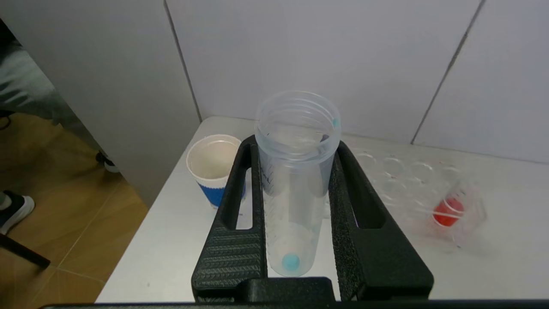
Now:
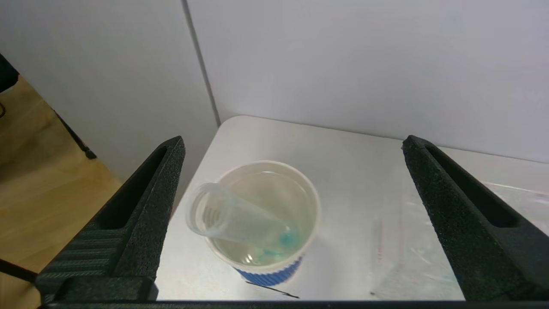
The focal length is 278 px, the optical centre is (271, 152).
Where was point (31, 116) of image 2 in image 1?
[42, 121]
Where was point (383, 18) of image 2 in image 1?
[297, 57]
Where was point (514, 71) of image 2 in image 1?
[373, 87]
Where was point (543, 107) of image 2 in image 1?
[395, 109]
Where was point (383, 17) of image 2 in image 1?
[297, 56]
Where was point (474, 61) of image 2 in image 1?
[351, 81]
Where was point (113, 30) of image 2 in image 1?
[136, 57]
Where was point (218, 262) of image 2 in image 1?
[202, 202]
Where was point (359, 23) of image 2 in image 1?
[285, 59]
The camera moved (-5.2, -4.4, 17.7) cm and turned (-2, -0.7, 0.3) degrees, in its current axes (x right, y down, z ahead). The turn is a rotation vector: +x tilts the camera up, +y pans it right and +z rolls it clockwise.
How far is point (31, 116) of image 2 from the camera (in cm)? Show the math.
Same point in image 1: (42, 121)
Lens distortion: small
Corrected for the turn = (42, 121) rotated by (2, 0.7, -0.3) degrees = (46, 113)
Shift in x = 46 - 31 = 15 px
Pixels from centre = 46 - 271 = -225 px
Depth = (focal length * move right - pixels from centre * move ahead) / shift = (278 * (-5.2) - (-225) * 17.7) / 15 = (-1445.6 - (-3982.5)) / 15 = 2536.9 / 15 = 169.1 cm
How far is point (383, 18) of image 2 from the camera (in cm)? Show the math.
Same point in image 1: (297, 57)
Lens distortion: small
Corrected for the turn = (297, 57) rotated by (2, 0.7, -0.3) degrees = (300, 46)
Shift in x = 300 - 383 = -83 px
Pixels from centre = 300 - 271 = 29 px
Depth = (focal length * move right - pixels from centre * move ahead) / shift = (278 * (-5.2) - 29 * 17.7) / (-83) = (-1445.6 - 513.3) / (-83) = -1958.9 / (-83) = 23.6 cm
